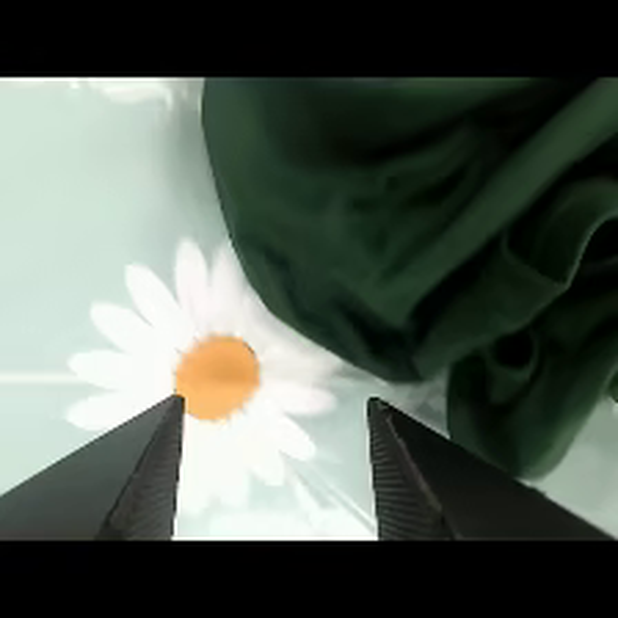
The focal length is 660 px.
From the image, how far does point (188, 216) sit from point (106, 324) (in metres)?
0.053

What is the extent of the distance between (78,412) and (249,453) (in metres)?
0.078

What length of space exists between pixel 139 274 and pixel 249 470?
0.101 metres

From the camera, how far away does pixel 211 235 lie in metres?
0.269

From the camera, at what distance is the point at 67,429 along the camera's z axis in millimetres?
257

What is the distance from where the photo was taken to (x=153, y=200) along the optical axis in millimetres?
257

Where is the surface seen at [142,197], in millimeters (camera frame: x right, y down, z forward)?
(-56, -47, 255)

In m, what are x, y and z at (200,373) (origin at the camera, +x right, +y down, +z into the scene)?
(-0.037, 0.023, 0.277)

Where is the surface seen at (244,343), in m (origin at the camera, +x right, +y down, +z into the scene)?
(-0.019, 0.010, 0.283)

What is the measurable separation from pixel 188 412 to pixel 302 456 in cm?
6.1

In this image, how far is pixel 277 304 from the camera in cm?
27.9

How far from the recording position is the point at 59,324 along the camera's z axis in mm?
249

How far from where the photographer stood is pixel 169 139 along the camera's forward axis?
10.09 inches

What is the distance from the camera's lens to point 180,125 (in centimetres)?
25.7

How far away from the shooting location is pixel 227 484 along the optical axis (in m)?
0.292

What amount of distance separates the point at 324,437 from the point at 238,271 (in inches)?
3.54

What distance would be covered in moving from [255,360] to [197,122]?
10.1cm

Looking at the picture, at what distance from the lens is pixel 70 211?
0.244 metres
